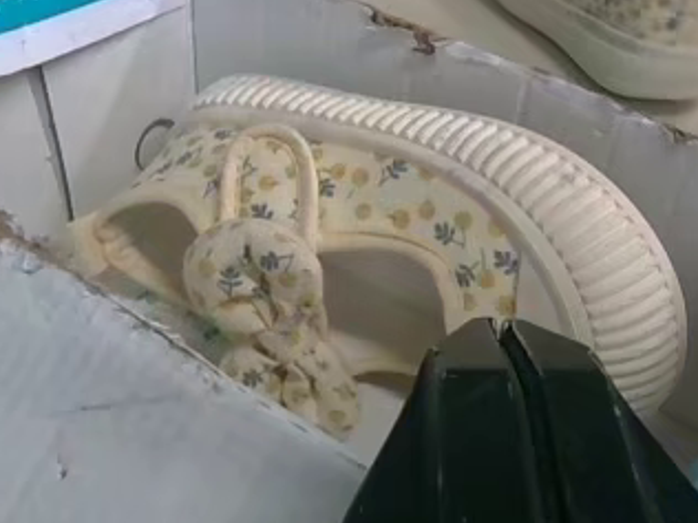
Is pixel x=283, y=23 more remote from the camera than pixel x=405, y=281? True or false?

True

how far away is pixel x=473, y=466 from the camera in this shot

Approximately 6.5 cm.

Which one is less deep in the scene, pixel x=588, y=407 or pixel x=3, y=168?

Should be pixel x=588, y=407.

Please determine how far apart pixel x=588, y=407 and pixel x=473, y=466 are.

Straight line: 1.2 cm.

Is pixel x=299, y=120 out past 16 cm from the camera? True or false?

True

